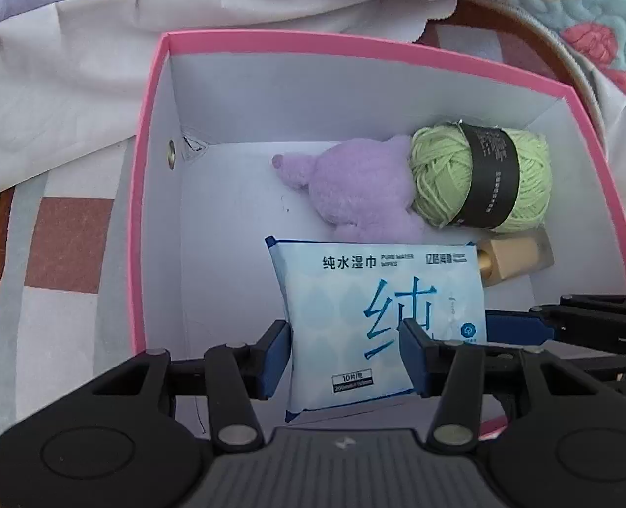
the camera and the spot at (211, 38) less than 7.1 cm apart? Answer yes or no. No
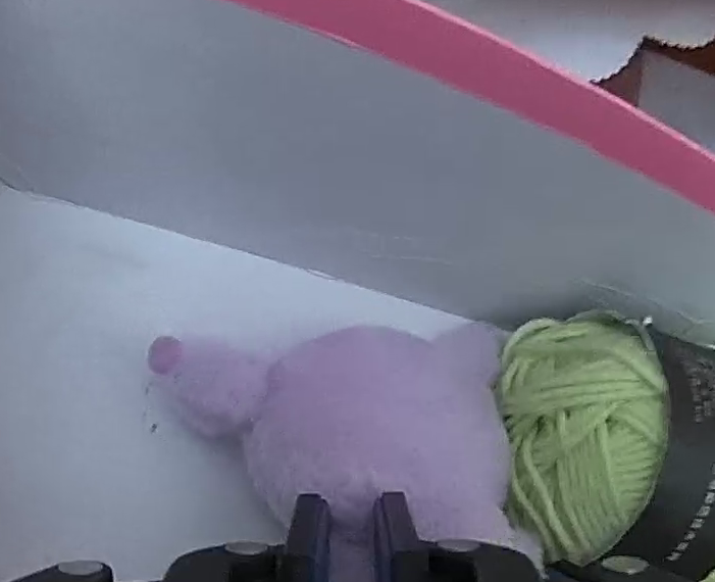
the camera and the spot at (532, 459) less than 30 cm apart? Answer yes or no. Yes
